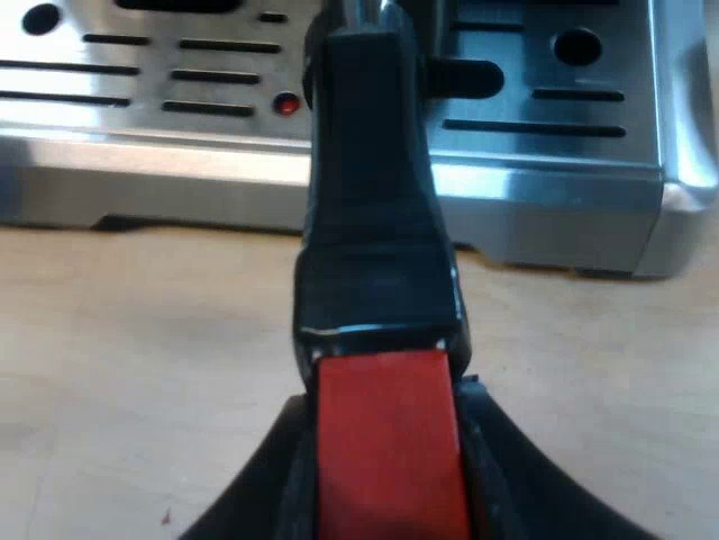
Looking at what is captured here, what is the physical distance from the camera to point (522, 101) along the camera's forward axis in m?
0.26

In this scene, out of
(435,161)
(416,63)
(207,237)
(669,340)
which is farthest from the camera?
(207,237)

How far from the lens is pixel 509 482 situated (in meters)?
0.08

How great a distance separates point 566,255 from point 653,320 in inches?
1.91

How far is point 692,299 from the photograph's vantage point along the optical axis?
0.29 m

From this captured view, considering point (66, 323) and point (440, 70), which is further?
point (66, 323)

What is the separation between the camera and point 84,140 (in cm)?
26.7

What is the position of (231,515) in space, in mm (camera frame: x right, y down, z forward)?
(-15, 25, 74)

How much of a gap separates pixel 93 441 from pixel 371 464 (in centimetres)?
22.2

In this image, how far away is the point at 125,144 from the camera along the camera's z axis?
0.872 ft

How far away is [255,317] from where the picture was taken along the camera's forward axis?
0.967 feet

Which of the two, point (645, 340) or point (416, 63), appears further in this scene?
point (645, 340)

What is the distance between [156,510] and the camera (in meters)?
0.27

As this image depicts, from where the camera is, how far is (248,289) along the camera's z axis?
300 mm

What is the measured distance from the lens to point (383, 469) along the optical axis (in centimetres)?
8.9

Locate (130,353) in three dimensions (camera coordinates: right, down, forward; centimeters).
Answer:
(-10.1, 3.0, 29.1)

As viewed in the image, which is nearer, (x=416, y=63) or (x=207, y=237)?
(x=416, y=63)

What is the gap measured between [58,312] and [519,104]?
0.21 meters

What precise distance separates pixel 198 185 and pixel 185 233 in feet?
0.17

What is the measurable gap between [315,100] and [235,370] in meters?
0.18

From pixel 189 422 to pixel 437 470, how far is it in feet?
0.69

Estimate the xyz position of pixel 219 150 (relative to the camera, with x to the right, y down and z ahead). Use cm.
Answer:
(-5.7, -5.1, 26.3)

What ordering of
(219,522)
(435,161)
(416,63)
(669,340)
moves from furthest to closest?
(669,340) → (435,161) → (416,63) → (219,522)
